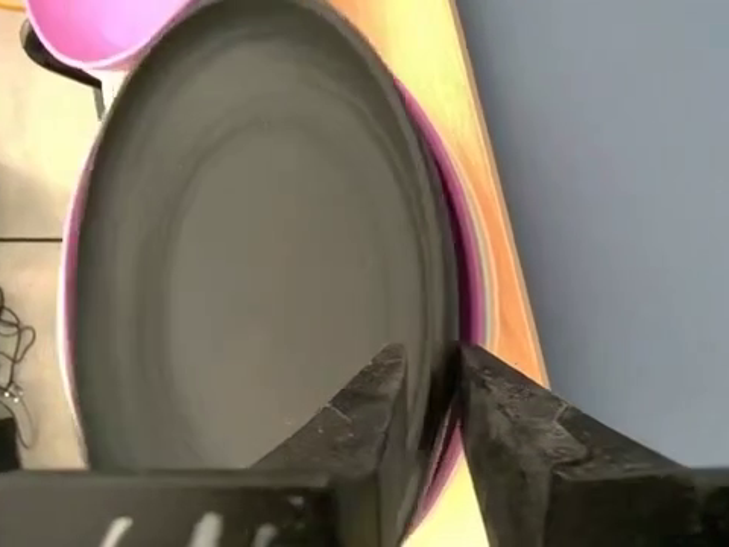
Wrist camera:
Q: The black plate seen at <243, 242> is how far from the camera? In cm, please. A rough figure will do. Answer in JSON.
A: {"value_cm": 19}
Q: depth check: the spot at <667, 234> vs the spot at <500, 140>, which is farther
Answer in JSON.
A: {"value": "spot at <500, 140>"}
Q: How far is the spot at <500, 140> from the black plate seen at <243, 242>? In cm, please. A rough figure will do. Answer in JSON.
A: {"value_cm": 12}
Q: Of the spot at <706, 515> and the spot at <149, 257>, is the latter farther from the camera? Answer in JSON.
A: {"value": true}
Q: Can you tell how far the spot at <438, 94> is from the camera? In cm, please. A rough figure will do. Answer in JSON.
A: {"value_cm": 18}
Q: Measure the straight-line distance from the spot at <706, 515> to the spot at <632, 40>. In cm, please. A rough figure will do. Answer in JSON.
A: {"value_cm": 20}
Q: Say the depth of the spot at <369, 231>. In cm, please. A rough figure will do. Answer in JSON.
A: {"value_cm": 16}
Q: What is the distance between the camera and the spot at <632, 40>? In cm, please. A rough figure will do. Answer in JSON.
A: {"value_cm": 19}
